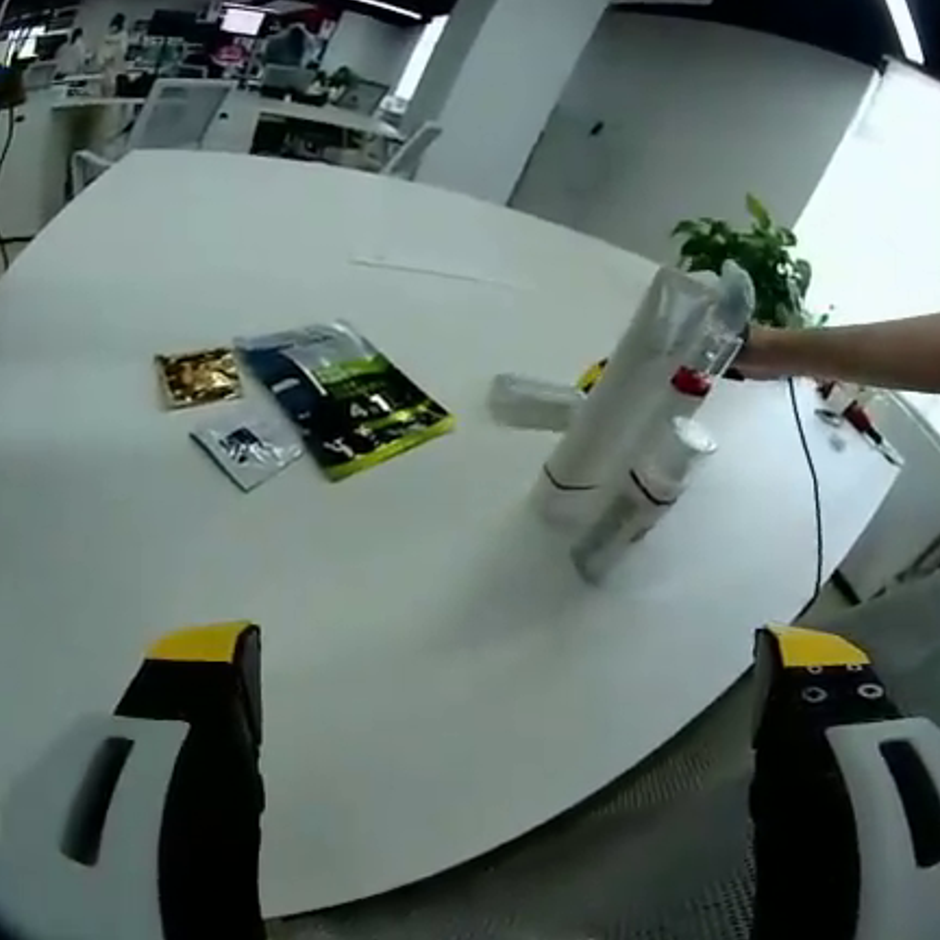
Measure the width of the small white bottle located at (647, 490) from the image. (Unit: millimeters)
Best guess: 32 mm.
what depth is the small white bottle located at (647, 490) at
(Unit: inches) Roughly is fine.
Looks like 10 in.
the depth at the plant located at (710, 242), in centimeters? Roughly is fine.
Roughly 99 cm from the viewpoint.
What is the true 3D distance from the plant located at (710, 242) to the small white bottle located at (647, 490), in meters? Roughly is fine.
They're about 0.98 m apart.
